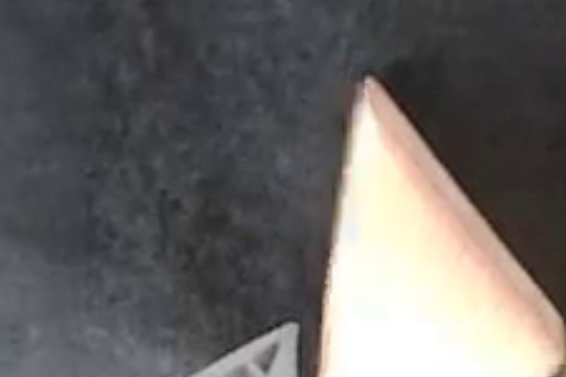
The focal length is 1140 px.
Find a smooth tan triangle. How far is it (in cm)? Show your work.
Pixel: (443, 330)
Edge pixels: (328, 286), (549, 302)
Size in the image = √((549 − 328)² + (302 − 286)²) = 222 px
Physical size ≈ 2.2 cm
Depth = focal length × physical size / size in the image = 1140 × 2.2 / 222 = 11.3 cm
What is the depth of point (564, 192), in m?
0.111
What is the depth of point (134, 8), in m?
0.104
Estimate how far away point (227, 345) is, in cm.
11.9
